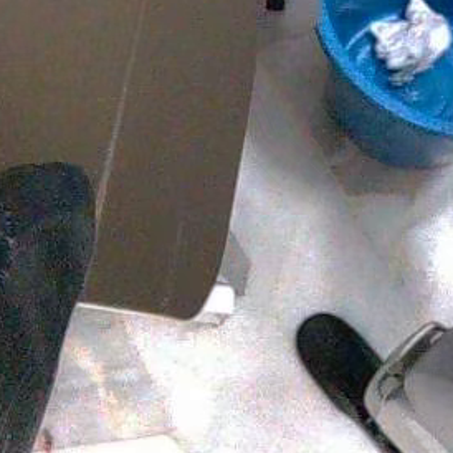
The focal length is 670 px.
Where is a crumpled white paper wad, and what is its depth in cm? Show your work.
Location: (410, 38)
Endpoints: (380, 60), (442, 16)
Size in pixels = sqrt((442 - 380)^2 + (60 - 16)^2) = 76 px
Physical size: about 8.7 cm
Distance = focal length * physical size / size in pixels = 670 * 8.7 / 76 = 76.7 cm
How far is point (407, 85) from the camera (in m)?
0.760
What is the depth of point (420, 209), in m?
0.720
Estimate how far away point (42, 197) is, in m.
0.084
